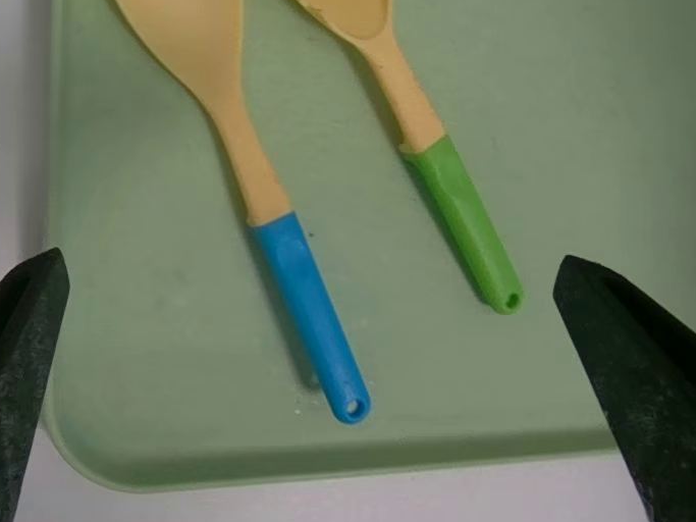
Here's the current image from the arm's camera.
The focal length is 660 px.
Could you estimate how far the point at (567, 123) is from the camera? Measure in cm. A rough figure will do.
around 27 cm
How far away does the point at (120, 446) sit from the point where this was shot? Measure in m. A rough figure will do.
around 0.21 m
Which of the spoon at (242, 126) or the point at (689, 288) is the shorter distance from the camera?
the spoon at (242, 126)
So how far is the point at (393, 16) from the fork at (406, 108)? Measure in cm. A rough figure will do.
around 3 cm
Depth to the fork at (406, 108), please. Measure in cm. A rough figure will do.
around 23 cm
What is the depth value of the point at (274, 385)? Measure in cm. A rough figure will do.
around 23 cm
